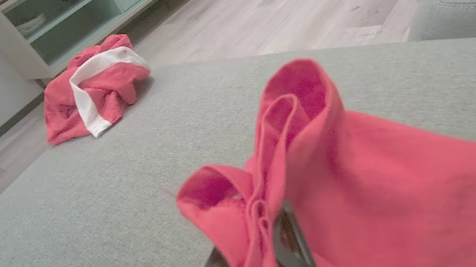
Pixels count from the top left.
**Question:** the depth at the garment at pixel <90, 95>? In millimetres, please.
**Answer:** 417 millimetres

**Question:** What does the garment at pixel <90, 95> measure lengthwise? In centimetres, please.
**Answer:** 17 centimetres

